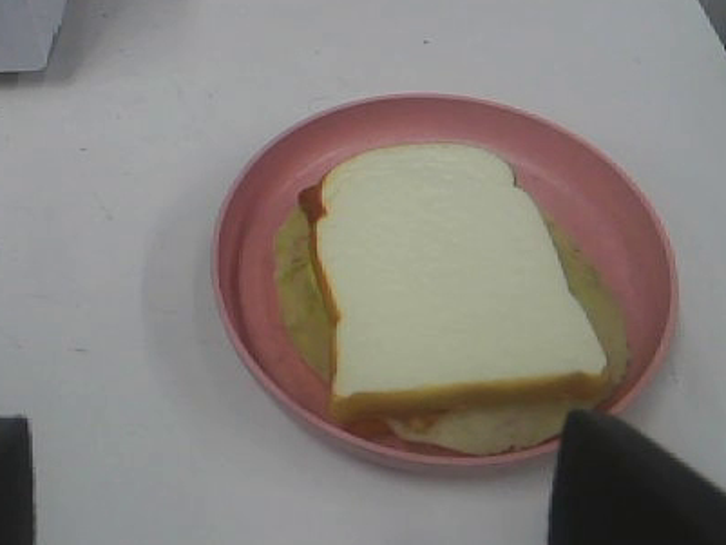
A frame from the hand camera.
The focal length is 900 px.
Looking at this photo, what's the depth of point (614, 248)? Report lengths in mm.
445
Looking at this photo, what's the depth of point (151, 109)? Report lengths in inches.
20.1
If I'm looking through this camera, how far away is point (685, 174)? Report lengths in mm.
497
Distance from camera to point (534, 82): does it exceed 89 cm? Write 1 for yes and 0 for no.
0
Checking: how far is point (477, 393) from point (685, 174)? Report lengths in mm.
212
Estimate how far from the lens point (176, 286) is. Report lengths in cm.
43.5
